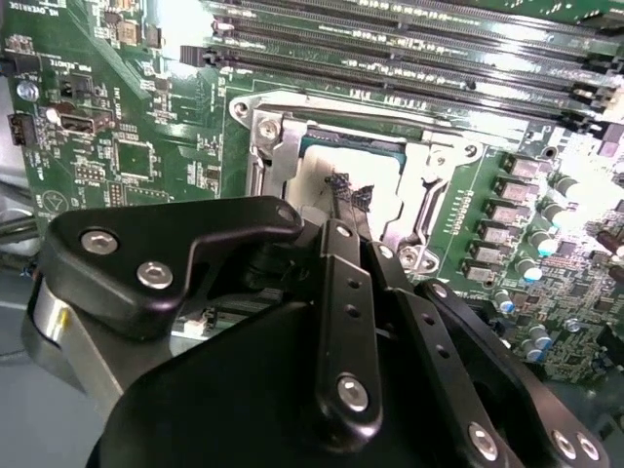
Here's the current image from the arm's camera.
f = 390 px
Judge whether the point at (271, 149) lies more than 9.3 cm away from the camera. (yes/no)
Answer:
yes
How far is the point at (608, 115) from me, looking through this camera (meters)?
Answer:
approximately 0.134 m
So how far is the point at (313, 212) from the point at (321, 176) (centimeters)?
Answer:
approximately 2.7 cm
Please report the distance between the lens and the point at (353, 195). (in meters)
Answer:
approximately 0.159 m
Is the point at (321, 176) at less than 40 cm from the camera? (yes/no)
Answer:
yes
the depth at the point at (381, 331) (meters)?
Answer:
approximately 0.095 m
